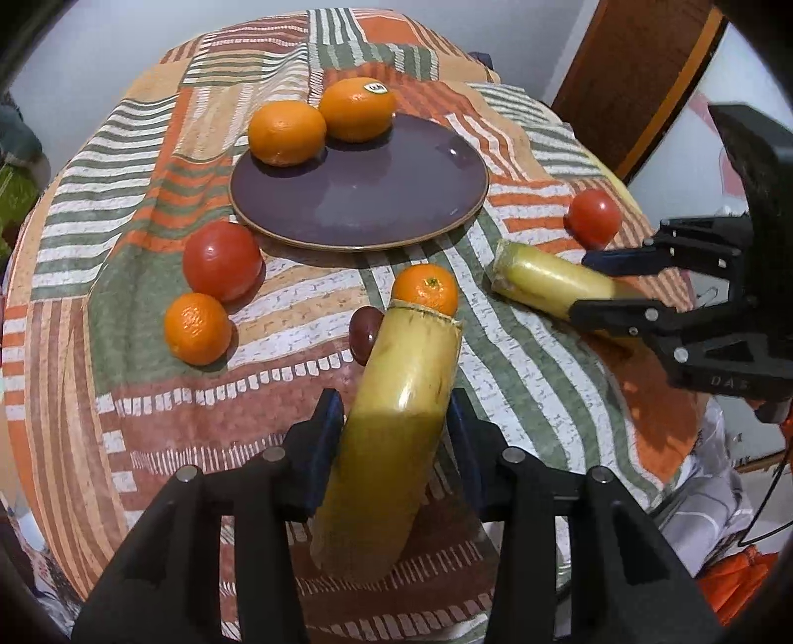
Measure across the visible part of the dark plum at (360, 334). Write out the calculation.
True size ≈ 2.6 cm
Edges: (352, 358), (371, 306)
Apparent size = √((371 - 352)² + (358 - 306)²) = 55 px
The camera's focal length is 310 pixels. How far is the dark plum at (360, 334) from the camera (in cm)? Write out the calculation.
Depth = focal length · true size / apparent size = 310 · 2.6 / 55 = 14.7 cm
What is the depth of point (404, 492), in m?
0.090
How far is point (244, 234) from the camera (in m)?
0.146
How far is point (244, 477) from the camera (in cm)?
6.4
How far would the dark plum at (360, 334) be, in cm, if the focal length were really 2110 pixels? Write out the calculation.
Depth = focal length · true size / apparent size = 2110 · 2.6 / 55 = 99.7 cm
